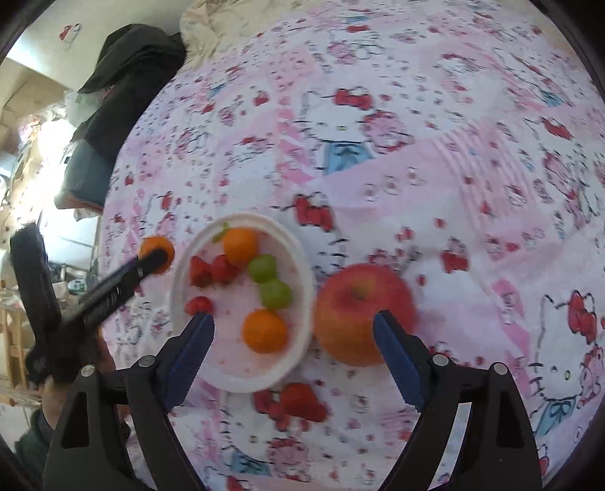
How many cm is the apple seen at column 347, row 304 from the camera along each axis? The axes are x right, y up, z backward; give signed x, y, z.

(3.4, -3.3, -14.0)

